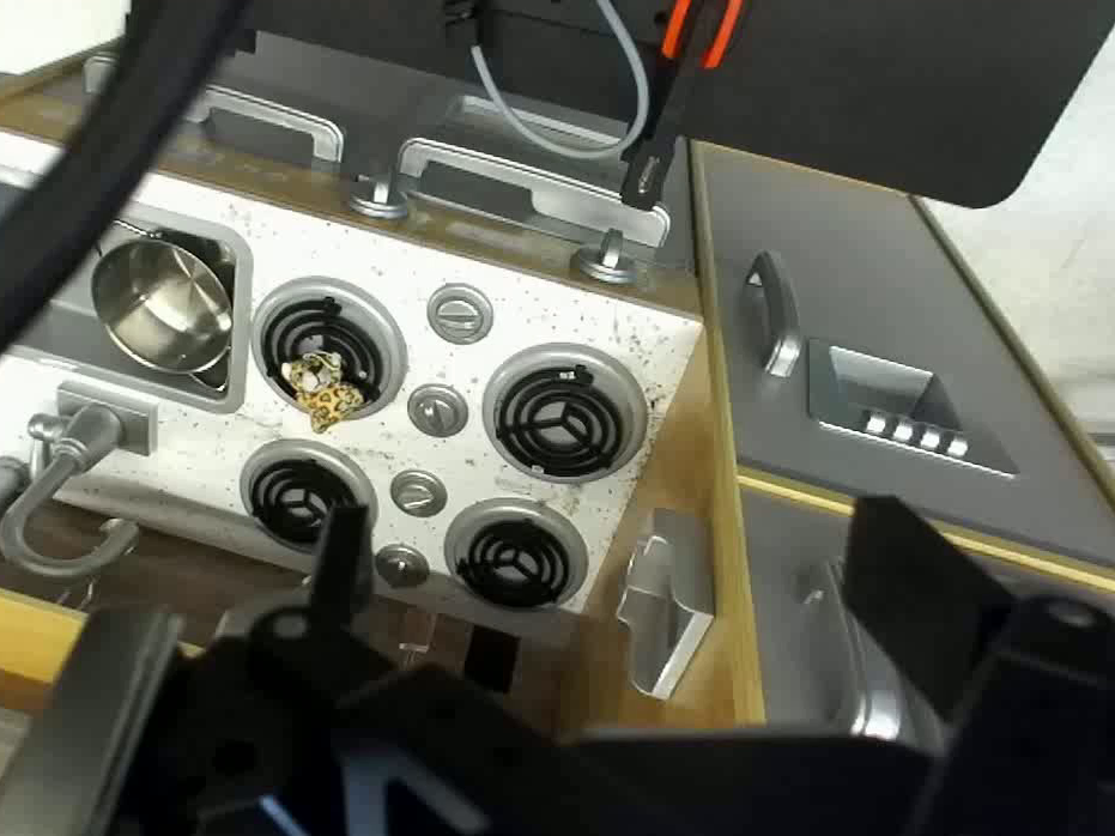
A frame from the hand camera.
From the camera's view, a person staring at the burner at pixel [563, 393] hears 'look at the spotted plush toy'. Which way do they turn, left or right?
left
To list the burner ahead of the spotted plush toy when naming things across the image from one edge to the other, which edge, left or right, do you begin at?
right
